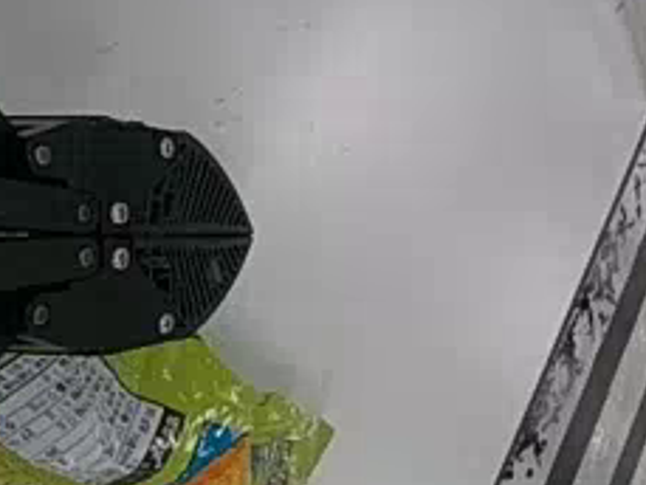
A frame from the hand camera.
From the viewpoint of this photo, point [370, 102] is 32.0 cm away.
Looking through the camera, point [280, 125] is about 28.6 cm away.
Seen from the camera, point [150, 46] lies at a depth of 24.0 cm.
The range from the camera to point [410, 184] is 35.4 cm.
